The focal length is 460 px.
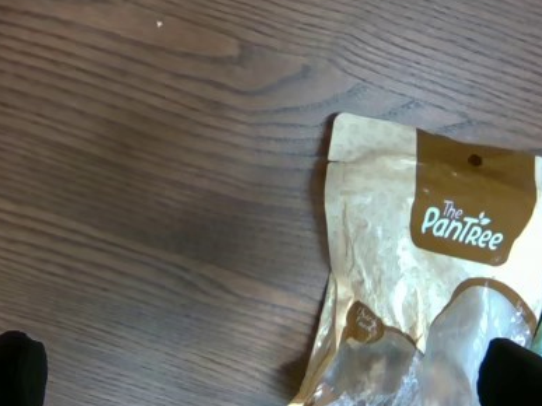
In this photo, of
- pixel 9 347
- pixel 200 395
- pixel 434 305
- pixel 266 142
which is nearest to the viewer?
pixel 9 347

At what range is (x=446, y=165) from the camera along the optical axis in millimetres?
231

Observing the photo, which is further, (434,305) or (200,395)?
(200,395)

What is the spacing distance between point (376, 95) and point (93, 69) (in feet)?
0.506

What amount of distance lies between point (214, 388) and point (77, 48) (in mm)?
210

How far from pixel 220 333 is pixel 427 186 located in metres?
0.142

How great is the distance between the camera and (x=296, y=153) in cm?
25.3

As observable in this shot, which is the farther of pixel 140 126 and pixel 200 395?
pixel 200 395

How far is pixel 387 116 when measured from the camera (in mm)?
251

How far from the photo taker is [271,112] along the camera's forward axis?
0.249 metres

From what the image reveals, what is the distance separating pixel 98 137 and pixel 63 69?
0.134 feet

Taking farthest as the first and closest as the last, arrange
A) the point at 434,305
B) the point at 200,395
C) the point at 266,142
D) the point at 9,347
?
the point at 200,395 → the point at 266,142 → the point at 434,305 → the point at 9,347

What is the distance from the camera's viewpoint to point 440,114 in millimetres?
252

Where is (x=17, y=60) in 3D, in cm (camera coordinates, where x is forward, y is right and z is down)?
(24.0, -13.7, -7.7)

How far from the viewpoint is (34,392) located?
9.6 cm

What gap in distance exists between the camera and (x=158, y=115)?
0.810ft

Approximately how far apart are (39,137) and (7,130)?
0.018 metres

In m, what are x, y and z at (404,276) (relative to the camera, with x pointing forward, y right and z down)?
(0.225, 0.065, 0.036)

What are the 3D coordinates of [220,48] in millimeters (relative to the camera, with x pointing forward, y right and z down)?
(243, -27, -83)

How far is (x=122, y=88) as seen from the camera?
0.244 metres

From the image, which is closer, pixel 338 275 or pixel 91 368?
pixel 338 275

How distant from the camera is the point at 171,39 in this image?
9.49 inches
